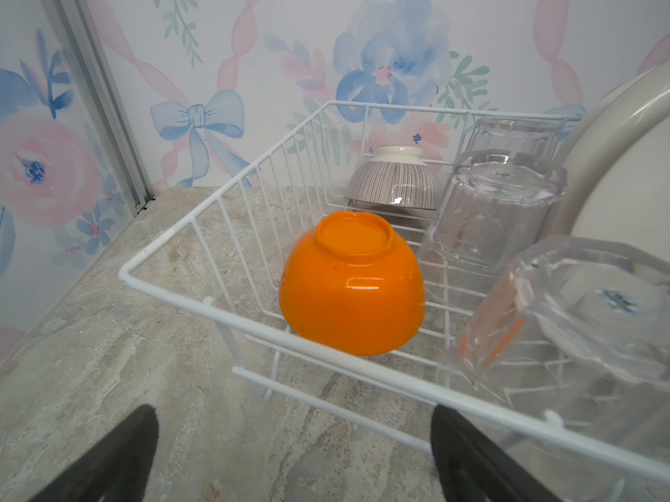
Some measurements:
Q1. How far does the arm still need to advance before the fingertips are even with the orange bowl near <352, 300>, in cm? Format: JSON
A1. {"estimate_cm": 8.9}

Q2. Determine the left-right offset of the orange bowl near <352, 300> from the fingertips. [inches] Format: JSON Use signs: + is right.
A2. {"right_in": 1.5}

